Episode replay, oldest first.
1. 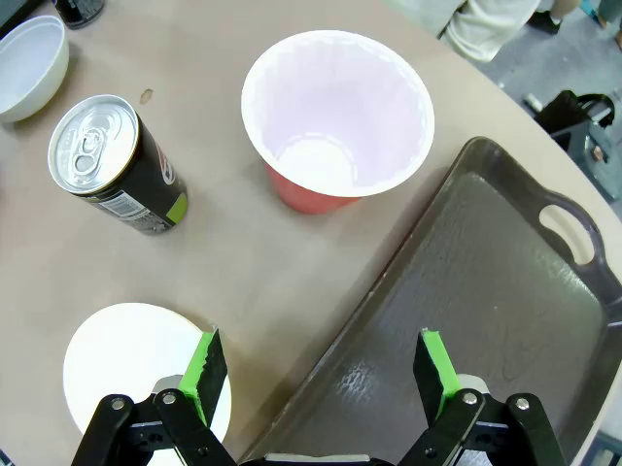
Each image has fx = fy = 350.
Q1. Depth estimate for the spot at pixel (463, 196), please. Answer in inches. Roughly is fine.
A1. 11 inches.

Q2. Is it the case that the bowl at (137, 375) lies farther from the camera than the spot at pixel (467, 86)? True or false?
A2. False.

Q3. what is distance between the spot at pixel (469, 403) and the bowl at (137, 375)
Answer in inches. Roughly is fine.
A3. 7 inches.

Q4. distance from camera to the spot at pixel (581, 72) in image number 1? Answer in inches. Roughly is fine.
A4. 46 inches.

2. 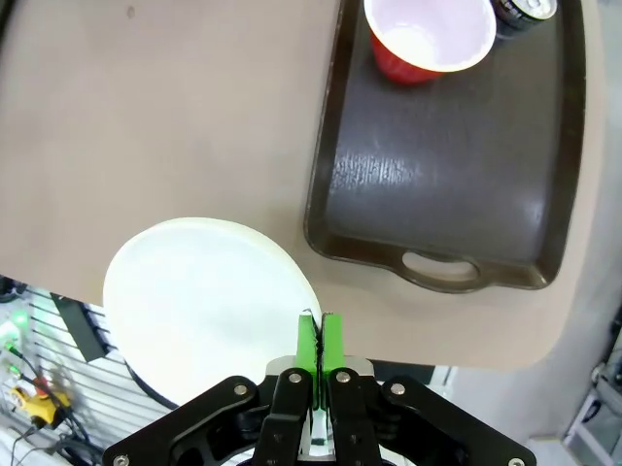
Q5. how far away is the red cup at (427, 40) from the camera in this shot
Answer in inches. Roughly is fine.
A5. 9 inches.

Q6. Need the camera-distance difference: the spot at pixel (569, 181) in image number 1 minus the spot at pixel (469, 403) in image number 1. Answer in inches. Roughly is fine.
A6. 8 inches.

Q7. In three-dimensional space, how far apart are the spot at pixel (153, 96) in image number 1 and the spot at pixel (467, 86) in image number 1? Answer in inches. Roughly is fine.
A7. 11 inches.

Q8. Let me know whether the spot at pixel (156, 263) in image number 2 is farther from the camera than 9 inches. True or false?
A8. False.

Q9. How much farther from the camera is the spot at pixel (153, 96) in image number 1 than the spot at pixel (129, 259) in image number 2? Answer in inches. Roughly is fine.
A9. 5 inches.

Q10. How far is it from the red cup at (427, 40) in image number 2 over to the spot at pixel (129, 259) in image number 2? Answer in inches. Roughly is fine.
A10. 9 inches.

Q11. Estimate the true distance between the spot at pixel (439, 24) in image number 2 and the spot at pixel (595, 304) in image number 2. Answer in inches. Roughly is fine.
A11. 69 inches.

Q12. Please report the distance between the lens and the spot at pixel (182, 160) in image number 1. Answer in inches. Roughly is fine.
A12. 10 inches.

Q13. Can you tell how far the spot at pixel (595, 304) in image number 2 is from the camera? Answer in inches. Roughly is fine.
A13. 51 inches.

